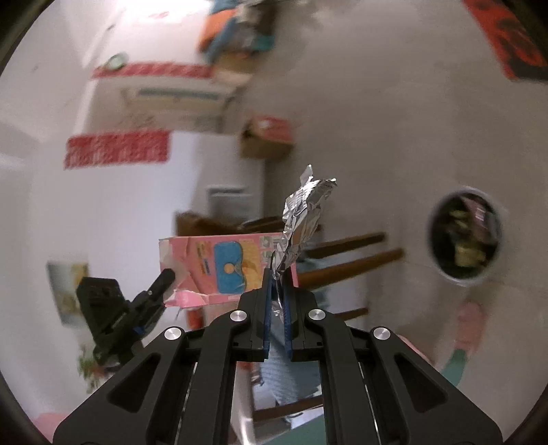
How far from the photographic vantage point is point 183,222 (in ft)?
1.881

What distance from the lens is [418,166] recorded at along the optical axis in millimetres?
664

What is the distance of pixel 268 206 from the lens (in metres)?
1.775

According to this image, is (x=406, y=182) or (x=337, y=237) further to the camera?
(x=337, y=237)

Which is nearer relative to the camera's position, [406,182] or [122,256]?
[406,182]

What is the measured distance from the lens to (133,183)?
1.294m

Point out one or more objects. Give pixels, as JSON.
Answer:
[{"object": "round bin", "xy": [464, 236]}]

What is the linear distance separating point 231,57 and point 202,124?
159.0 centimetres

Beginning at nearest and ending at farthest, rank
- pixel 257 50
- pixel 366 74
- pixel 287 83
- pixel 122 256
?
pixel 366 74 < pixel 122 256 < pixel 287 83 < pixel 257 50

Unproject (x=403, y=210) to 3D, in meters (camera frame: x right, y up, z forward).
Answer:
(0.521, 0.054, 0.743)

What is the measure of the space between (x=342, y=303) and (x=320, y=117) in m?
1.121

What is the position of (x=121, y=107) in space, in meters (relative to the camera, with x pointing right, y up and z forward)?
(-2.710, 2.022, 2.512)

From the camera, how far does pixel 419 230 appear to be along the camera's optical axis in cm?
67.4

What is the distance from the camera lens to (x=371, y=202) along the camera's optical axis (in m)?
0.896

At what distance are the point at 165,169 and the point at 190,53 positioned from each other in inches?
96.45

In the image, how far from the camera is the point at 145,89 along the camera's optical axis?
231.2cm

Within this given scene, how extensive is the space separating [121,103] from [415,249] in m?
4.196

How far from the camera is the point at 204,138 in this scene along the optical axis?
4.979 ft
